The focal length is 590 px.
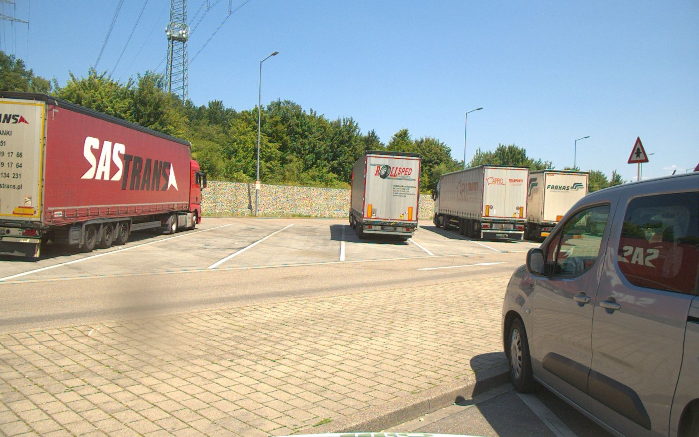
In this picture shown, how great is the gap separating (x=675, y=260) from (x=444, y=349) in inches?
131

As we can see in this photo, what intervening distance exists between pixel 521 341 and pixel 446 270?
35.2 feet

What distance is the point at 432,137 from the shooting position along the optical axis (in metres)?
75.1

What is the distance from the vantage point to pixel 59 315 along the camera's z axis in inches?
314

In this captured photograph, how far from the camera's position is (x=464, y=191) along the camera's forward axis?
3677cm

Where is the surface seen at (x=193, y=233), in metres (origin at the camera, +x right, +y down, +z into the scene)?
(-7.46, 0.84, 27.06)

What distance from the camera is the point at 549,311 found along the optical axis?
463cm

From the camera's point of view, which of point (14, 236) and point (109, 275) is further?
point (14, 236)

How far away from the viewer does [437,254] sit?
76.3 feet

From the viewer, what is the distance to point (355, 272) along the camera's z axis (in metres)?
14.8

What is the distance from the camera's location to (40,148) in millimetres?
14438

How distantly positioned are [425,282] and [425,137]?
205ft

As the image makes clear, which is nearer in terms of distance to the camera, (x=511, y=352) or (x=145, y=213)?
(x=511, y=352)

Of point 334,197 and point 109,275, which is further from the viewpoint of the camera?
point 334,197

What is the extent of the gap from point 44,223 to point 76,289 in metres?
4.73

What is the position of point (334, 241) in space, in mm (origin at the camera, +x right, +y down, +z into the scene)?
(-942, 1148, 26169)

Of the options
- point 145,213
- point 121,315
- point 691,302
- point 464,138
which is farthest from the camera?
point 464,138

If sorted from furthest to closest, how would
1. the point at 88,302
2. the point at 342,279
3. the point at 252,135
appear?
the point at 252,135 → the point at 342,279 → the point at 88,302

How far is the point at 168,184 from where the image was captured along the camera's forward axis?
24.7 meters

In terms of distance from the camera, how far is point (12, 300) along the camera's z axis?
951cm

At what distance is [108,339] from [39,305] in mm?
3636

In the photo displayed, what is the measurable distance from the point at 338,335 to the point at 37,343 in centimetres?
311

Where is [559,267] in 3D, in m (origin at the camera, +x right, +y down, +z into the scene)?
(1.60, 0.39, 4.61)
